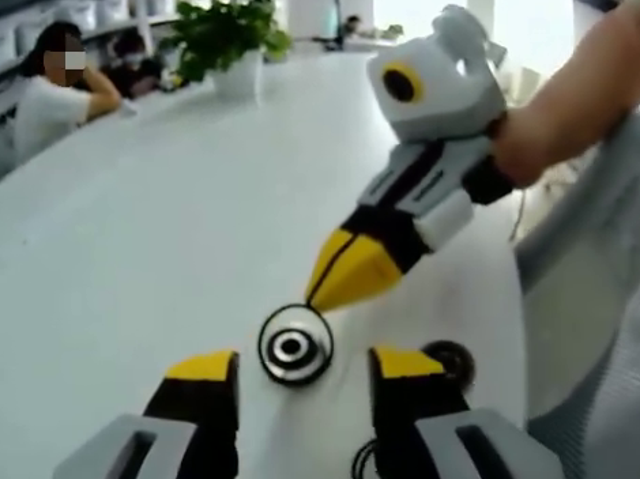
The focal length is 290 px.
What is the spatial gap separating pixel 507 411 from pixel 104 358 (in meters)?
0.296

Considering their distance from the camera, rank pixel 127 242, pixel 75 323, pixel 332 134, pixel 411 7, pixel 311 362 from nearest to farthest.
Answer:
1. pixel 311 362
2. pixel 75 323
3. pixel 127 242
4. pixel 332 134
5. pixel 411 7

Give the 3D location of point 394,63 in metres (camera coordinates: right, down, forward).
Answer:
(0.045, -0.100, 0.140)

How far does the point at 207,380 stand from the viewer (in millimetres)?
84

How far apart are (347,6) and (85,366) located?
225.95 inches

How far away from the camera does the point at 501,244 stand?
0.844 ft

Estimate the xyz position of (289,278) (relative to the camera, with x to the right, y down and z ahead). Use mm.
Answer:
(-25, 32, 236)

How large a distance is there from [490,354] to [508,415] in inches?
2.00

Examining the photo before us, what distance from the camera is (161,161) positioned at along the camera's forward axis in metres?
0.420

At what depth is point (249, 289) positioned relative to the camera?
227 mm

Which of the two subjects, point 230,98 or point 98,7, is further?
point 98,7

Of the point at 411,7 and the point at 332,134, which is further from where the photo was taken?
the point at 411,7

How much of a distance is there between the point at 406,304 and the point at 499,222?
16.6 centimetres

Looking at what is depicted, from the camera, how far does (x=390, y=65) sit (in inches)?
5.64

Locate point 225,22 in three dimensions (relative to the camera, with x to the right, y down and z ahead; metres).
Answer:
(-0.223, -0.528, 0.532)

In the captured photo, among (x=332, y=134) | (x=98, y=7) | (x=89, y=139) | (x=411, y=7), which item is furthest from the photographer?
(x=411, y=7)

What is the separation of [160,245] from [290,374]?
19.7 cm

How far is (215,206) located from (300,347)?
0.687ft

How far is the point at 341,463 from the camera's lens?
0.129 metres

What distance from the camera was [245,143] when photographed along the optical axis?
450 millimetres

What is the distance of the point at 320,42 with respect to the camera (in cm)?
171.8

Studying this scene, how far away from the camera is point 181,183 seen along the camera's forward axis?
14.20 inches
